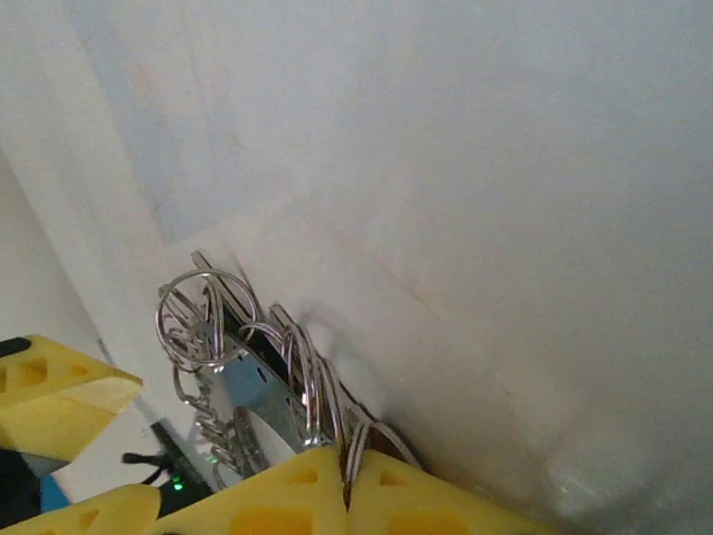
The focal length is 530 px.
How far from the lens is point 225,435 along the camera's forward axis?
185 millimetres

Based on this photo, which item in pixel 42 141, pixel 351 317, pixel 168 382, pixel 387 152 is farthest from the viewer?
pixel 168 382

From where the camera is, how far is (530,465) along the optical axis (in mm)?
66

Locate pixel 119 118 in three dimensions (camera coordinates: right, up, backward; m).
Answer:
(-0.064, 0.040, -0.142)

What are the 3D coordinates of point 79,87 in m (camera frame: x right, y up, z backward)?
(-0.085, 0.055, -0.161)

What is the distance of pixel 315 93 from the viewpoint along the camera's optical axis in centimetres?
6.7

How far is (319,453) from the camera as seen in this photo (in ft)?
0.285

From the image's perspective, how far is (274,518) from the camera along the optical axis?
7.0 cm

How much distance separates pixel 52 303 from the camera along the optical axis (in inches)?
24.15

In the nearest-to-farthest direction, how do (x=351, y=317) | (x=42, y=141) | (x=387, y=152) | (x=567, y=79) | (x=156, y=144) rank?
1. (x=567, y=79)
2. (x=387, y=152)
3. (x=351, y=317)
4. (x=156, y=144)
5. (x=42, y=141)

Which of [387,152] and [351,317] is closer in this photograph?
[387,152]

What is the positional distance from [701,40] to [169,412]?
0.402 metres

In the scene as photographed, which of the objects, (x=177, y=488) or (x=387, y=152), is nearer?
(x=387, y=152)

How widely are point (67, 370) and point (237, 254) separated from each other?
0.092m

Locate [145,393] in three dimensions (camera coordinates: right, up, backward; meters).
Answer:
(-0.197, -0.118, -0.481)

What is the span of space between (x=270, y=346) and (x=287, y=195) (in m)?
0.045

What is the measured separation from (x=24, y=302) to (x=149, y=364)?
1.154ft

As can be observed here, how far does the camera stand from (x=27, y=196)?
0.549m

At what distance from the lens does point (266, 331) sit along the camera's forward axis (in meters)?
0.115

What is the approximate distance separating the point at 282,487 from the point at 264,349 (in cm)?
4.9

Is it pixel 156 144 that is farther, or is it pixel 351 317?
pixel 156 144

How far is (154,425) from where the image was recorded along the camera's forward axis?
0.503m

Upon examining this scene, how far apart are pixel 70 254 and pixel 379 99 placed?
1.508ft
